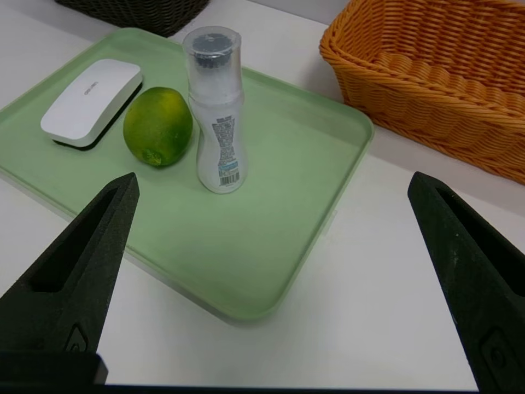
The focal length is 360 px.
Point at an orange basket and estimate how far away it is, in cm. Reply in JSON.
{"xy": [461, 70], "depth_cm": 42.9}
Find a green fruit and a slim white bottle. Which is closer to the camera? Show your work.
Green fruit: pixel (157, 126), depth ≈ 32.3 cm
Slim white bottle: pixel (213, 41), depth ≈ 23.2 cm
Depths: 23.2 < 32.3
Answer: slim white bottle
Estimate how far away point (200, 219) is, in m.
0.333
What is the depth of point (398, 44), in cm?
45.0
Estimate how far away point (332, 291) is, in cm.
29.4
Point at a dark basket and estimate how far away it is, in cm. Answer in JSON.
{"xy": [159, 17], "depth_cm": 46.9}
